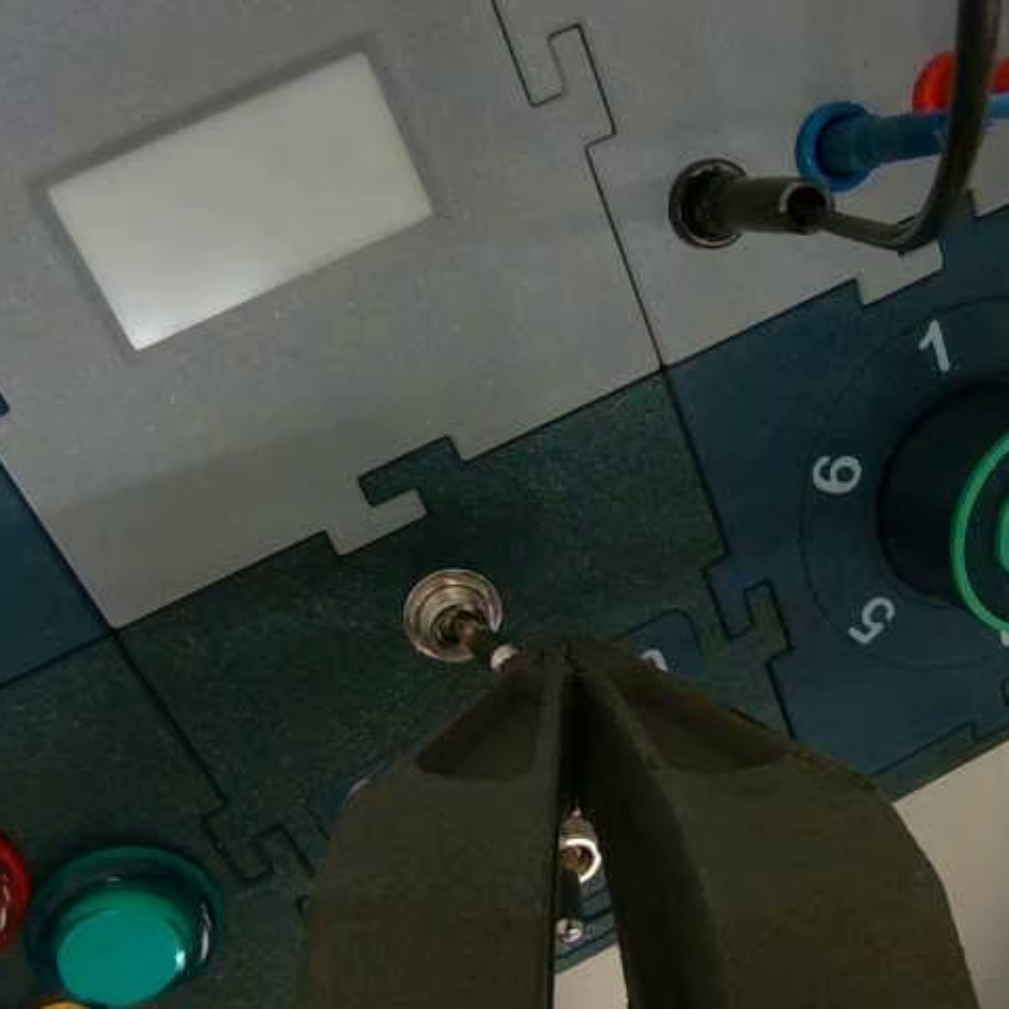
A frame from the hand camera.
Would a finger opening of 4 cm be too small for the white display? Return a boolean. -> False
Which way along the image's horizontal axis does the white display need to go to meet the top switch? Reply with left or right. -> right
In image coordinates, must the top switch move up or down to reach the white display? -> up
